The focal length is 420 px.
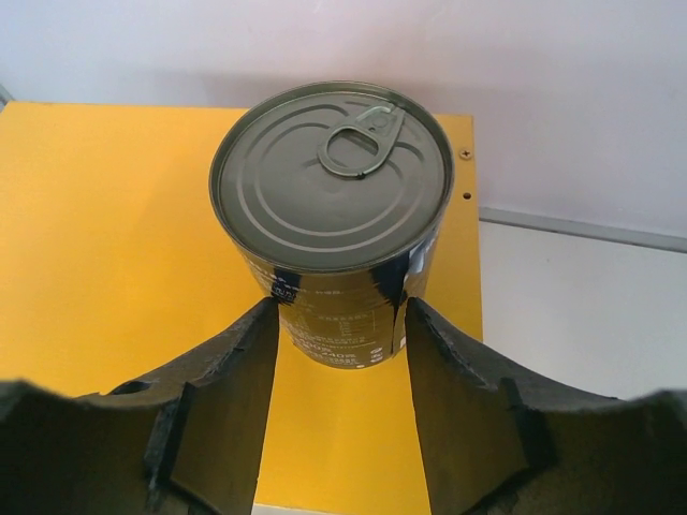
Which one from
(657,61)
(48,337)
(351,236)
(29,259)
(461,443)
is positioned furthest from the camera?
(657,61)

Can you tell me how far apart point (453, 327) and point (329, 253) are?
0.039 metres

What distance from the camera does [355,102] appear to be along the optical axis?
13.3cm

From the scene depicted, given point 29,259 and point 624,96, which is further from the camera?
point 624,96

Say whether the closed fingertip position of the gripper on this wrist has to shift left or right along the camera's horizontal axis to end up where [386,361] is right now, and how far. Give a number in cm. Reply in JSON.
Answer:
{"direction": "right", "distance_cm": 2.1}

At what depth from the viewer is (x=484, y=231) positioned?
64.5 centimetres

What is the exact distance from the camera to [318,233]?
114 millimetres

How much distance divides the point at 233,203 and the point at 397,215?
4.7cm

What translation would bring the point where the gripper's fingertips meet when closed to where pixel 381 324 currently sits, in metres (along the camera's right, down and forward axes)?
(0.014, 0.007, 0.000)

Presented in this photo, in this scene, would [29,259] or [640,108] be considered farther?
[640,108]

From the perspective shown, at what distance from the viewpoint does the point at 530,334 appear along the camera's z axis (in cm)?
56.4

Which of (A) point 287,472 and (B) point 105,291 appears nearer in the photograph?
(A) point 287,472

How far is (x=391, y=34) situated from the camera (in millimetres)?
459

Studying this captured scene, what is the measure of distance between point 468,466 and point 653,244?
27.77 inches

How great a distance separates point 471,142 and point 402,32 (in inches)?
9.91

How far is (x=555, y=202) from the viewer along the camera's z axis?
24.72 inches

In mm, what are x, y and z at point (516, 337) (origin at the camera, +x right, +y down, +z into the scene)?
(229, 108, 562)

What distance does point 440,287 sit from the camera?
22.3 centimetres

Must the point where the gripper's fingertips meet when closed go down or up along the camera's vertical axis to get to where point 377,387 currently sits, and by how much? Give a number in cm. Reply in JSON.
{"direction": "down", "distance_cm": 4.5}

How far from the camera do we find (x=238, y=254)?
24.0 cm

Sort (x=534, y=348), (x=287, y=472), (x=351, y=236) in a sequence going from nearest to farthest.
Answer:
(x=351, y=236), (x=287, y=472), (x=534, y=348)

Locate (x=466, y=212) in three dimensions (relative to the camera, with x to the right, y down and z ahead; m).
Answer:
(0.070, -0.026, 0.244)

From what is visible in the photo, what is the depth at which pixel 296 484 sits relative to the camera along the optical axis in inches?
7.17

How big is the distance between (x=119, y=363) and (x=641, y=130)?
0.578 metres

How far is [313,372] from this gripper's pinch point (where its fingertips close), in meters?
0.070

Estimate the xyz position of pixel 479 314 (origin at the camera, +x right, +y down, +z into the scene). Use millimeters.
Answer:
(68, 29, 214)

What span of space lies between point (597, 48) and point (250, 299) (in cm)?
43.2
